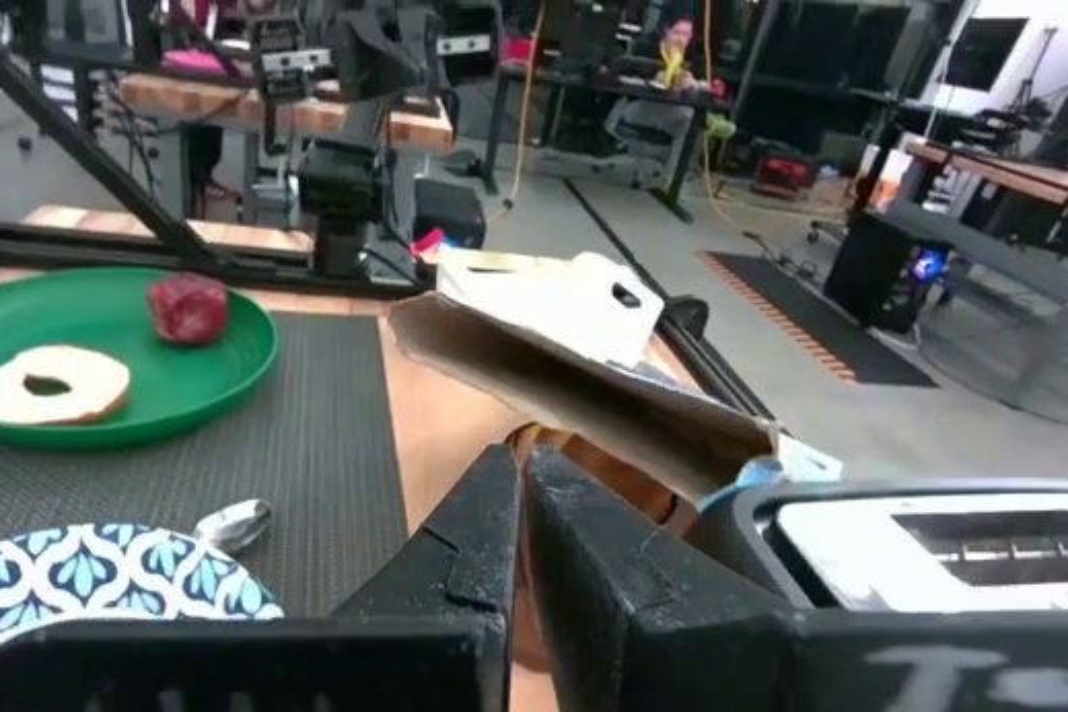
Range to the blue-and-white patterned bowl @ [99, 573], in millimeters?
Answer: ~329 millimeters.
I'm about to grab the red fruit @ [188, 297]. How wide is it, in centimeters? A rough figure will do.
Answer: ~6 centimeters.
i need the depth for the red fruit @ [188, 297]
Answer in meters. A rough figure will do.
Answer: ~0.57 meters.
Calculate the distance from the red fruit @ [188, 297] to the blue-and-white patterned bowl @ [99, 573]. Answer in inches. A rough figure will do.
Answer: ~12 inches.
